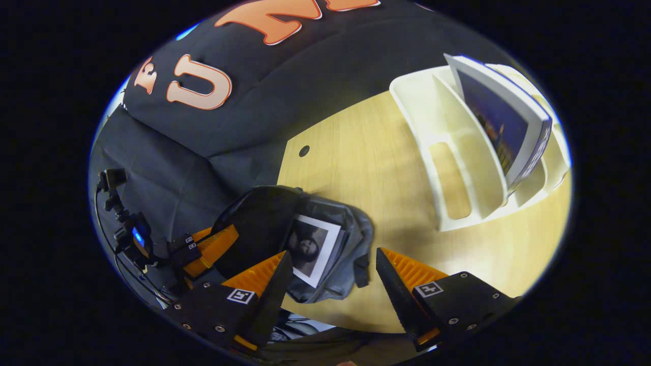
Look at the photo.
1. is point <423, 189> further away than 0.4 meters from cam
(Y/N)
N
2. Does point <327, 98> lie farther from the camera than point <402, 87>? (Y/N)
Y
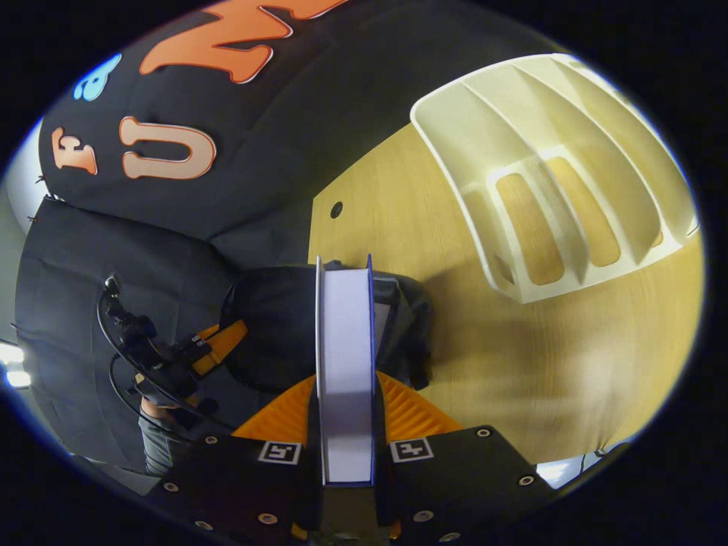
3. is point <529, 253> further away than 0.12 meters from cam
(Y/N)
Y
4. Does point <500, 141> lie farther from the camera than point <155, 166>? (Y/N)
N
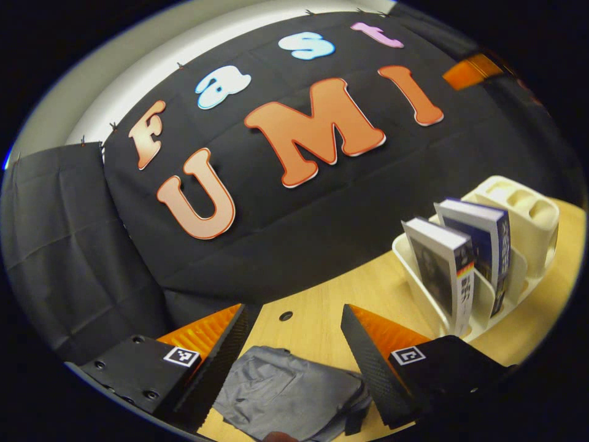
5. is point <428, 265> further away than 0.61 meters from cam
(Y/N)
N
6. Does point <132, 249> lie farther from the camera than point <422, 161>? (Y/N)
Y
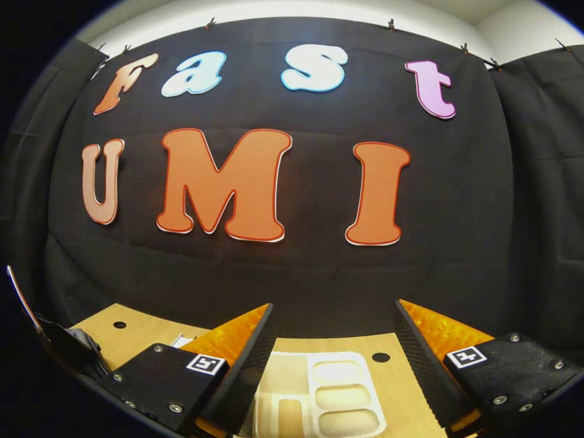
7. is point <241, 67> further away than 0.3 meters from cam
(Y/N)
Y
